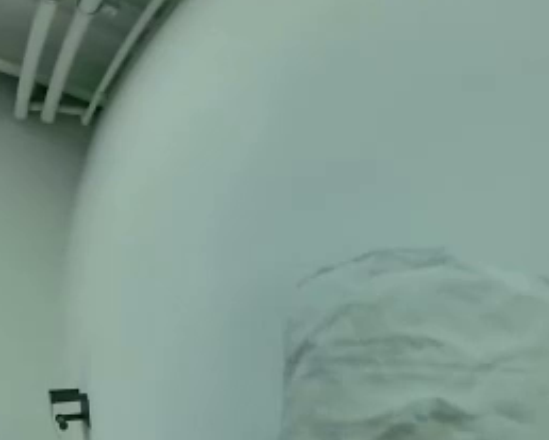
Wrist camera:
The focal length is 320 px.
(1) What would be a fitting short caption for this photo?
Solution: Pale wrinkled shape before a smooth curved surface
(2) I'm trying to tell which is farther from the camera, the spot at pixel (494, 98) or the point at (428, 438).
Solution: spot at pixel (494, 98)
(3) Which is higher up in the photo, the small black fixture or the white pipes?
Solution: The white pipes
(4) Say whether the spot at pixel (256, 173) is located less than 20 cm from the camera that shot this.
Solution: no
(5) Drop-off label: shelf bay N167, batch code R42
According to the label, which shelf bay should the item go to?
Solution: Shelf bay N167
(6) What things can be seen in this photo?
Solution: White pipes near the ceiling, a large smooth pale curved surface, a small black fixture, and a pale, wrinkled, crumpled-looking object.
